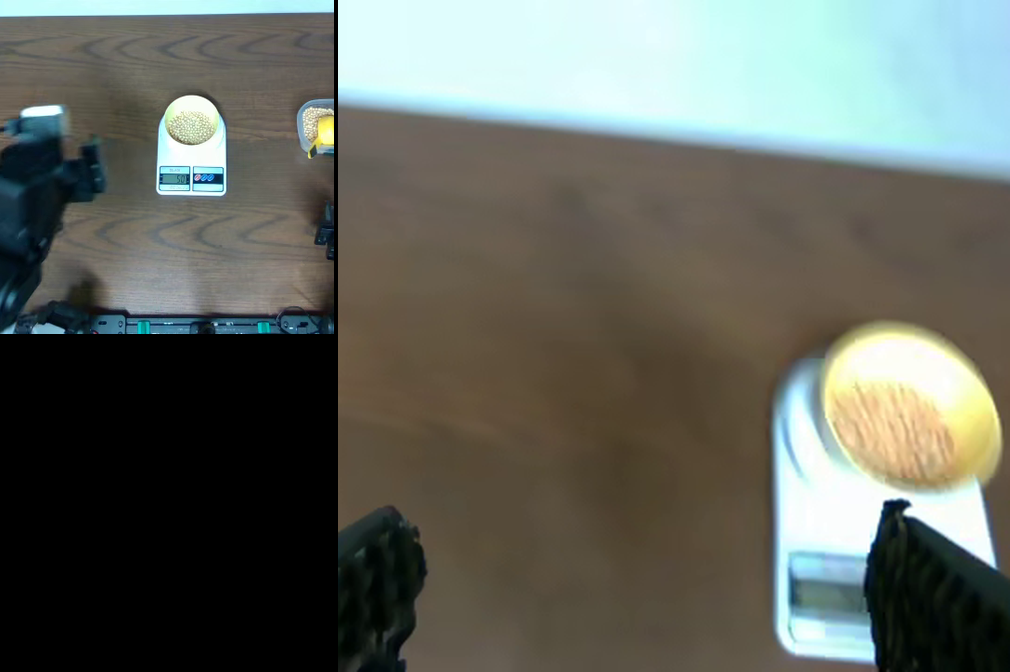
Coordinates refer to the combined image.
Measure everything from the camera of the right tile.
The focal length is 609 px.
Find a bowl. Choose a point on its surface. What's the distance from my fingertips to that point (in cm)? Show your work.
Where the fingertips would meet: at (644, 552), depth ≈ 9.5 cm
Bowl: at (982, 434), depth ≈ 40.3 cm
Ahead = object depth - fingertip depth = 40.3 - 9.5 = 30.8 cm
Right of the fingertips ≈ 22.3 cm
Down from the fingertips ≈ 3.1 cm
Total distance = sqrt(ahead^2 + right^2 + down^2) = sqrt(30.8^2 + 22.3^2 + 3.1^2) = 38.2 cm
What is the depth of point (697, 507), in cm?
43.7
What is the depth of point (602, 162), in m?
0.611
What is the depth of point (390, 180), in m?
0.576
